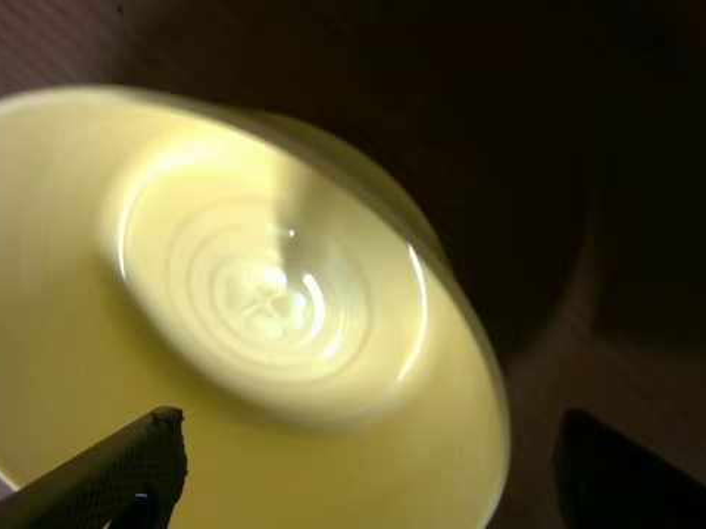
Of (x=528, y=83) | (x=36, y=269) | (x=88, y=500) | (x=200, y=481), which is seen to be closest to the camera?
(x=88, y=500)

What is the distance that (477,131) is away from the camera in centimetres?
9.9

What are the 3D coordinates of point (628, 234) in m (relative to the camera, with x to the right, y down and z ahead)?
(0.059, -0.006, 0.101)

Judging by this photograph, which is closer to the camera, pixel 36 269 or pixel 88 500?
pixel 88 500

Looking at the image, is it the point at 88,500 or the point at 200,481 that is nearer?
the point at 88,500

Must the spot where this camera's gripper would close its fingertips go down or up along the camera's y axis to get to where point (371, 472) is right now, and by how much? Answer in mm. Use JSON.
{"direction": "down", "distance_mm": 20}

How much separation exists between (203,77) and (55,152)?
0.112ft

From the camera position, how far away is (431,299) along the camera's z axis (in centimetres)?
11.2

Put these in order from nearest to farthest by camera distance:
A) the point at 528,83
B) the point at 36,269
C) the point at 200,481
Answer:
the point at 528,83 < the point at 36,269 < the point at 200,481

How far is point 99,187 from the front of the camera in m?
0.11

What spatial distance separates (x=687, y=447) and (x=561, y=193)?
0.263 feet

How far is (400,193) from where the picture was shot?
0.10 m

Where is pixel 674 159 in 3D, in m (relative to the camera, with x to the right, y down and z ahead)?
(0.064, -0.021, 0.093)

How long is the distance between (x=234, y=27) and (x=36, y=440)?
0.354ft

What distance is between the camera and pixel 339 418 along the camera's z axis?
5.38 inches

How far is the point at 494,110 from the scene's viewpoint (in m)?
0.10

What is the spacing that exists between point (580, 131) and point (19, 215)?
117 mm

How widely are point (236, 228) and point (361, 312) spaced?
1.49 inches

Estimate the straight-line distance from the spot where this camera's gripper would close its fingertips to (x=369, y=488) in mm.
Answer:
34

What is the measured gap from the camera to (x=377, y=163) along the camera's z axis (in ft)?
0.35

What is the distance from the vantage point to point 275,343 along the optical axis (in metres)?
0.13

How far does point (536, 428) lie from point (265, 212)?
0.307 feet

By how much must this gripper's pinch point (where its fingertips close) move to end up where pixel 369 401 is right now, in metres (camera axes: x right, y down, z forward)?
(0.004, 0.004, 0.037)

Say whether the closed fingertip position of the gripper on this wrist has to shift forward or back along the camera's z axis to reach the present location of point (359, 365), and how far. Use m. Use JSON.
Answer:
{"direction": "forward", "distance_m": 0.035}

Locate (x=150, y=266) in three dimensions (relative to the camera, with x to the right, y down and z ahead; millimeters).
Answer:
(-55, 1, 130)

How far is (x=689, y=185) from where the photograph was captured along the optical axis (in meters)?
0.09
